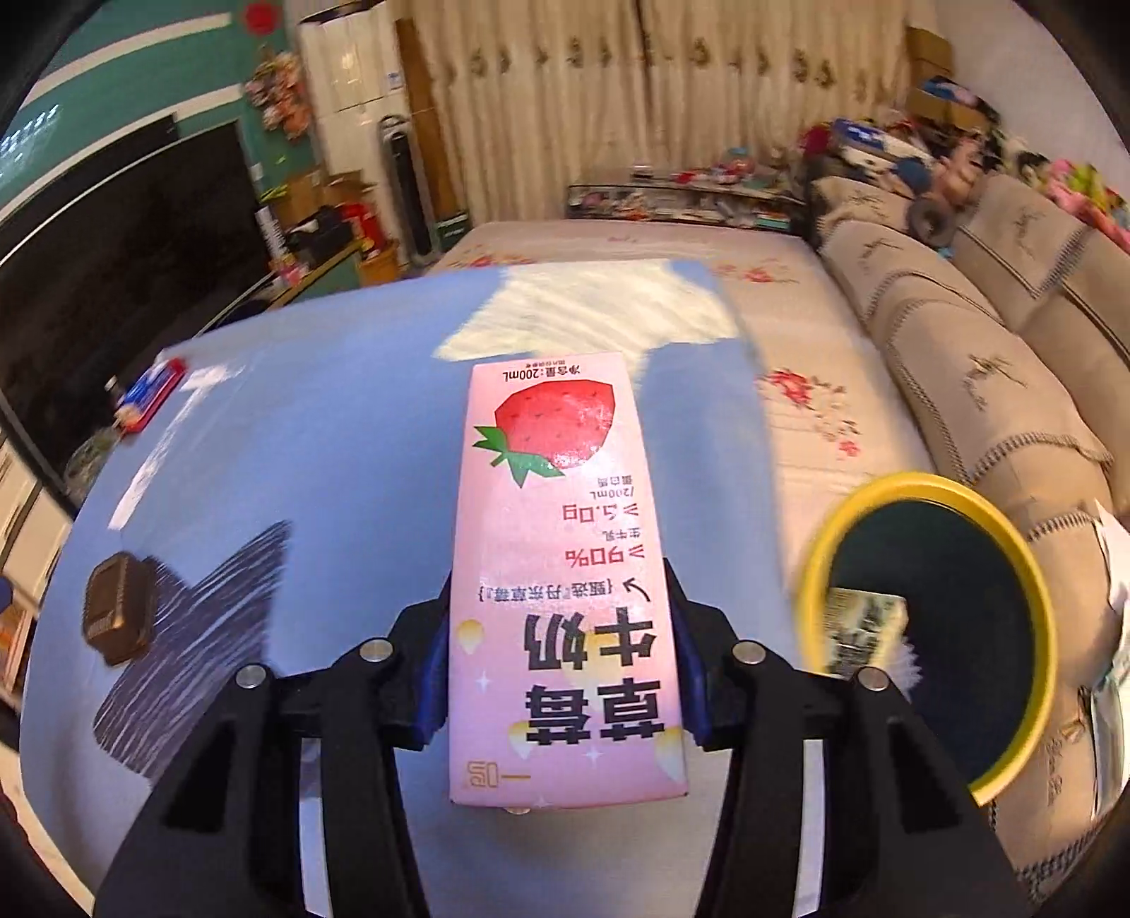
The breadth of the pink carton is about 45 millimetres.
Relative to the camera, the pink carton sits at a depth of 90 millimetres.
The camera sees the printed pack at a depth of 259 millimetres.
